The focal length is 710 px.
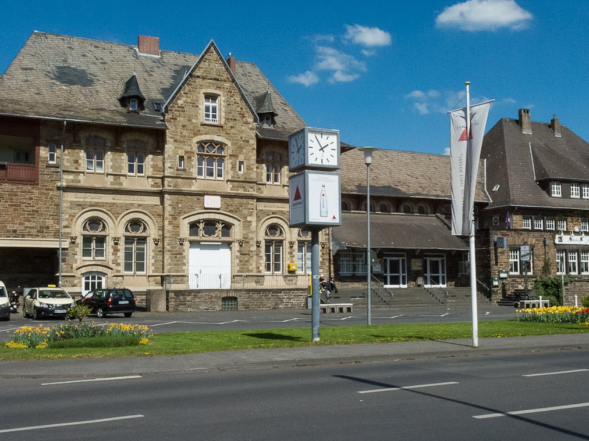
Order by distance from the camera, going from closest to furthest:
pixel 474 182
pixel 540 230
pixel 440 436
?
1. pixel 440 436
2. pixel 474 182
3. pixel 540 230

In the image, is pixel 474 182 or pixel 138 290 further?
pixel 138 290

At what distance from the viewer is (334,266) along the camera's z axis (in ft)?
154

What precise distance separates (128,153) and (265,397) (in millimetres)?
32094

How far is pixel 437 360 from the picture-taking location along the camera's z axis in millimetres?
15360

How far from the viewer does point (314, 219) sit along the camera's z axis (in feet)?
59.7

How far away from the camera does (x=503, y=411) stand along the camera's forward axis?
9.12m

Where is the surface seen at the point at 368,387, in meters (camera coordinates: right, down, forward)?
(1.18, 2.68, 11.37)

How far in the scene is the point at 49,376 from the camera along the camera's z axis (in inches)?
525

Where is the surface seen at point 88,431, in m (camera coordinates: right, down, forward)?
(-2.35, 2.42, 8.20)

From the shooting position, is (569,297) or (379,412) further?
(569,297)

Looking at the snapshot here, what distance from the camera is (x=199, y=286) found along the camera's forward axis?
41447mm

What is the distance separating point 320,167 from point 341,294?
84.4 feet

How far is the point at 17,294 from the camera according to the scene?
37.4 m

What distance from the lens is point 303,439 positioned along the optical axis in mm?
7630

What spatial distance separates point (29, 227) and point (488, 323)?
25.0m

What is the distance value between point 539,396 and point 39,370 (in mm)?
9256

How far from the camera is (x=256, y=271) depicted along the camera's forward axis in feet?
142

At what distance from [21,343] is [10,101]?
2413cm

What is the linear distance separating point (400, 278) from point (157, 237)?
17.9 m

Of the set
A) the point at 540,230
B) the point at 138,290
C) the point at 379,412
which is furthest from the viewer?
the point at 540,230

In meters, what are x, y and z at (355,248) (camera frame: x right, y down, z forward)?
(4.11, 1.91, 47.53)

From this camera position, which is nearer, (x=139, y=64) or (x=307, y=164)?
(x=307, y=164)
